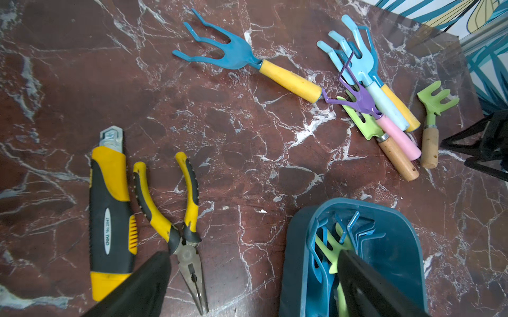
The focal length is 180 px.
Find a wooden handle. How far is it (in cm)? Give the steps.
Location: (431, 132)
Endpoints: (428, 168), (431, 127)
Span in the image = sqrt((431 - 428)^2 + (168 - 127)^2) = 41 px
Physical span ≈ 8.4 cm
Depth = focal length * physical span / span in the image = 180 * 8.4 / 41 = 36.9 cm
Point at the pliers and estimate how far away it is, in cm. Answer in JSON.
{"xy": [182, 243], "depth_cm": 18.8}
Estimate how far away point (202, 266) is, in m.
0.19
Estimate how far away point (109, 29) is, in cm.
22.0
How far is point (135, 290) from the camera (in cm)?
6.9
